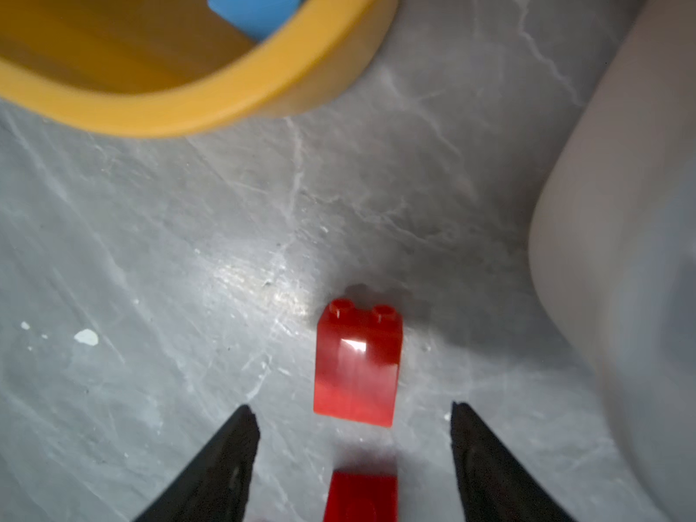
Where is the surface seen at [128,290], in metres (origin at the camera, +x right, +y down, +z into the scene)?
(-0.101, 0.012, 0.133)

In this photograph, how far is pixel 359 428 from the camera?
13.4cm

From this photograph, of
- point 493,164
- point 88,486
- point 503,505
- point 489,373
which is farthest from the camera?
point 88,486

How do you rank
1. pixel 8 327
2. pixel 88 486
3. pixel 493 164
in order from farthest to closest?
pixel 88 486, pixel 8 327, pixel 493 164

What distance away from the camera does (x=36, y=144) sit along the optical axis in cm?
12.0

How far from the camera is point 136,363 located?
0.471 feet

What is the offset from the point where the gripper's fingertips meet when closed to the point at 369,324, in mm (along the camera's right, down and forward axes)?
(9, -27, 10)

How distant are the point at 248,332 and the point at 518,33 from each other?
5.49 inches

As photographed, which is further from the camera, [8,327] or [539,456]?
[8,327]

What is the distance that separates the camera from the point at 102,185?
121mm

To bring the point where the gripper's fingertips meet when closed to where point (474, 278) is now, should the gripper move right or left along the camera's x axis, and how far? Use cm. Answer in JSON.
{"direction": "right", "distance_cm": 4.8}

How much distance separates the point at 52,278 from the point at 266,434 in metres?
0.12

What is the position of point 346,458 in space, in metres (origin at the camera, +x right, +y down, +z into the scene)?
(-0.001, 0.087, 0.140)

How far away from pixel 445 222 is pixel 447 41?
53 mm

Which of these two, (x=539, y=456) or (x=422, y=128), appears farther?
(x=539, y=456)

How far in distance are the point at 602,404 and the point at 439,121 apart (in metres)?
0.12

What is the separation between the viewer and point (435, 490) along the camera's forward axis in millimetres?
138

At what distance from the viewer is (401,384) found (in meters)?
0.13

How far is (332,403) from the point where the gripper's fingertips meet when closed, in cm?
1.9

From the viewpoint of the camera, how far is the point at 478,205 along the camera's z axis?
10.2cm

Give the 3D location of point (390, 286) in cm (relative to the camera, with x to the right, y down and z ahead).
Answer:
(1.7, 0.9, 11.5)

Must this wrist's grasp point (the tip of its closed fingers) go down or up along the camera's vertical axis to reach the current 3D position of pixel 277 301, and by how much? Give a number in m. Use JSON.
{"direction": "up", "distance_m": 0.033}

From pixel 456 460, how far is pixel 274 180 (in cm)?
10.6

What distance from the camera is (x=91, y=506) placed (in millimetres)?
179

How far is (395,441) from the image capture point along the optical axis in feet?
0.44

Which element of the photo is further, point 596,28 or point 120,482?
point 120,482

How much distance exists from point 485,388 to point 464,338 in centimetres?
2.3
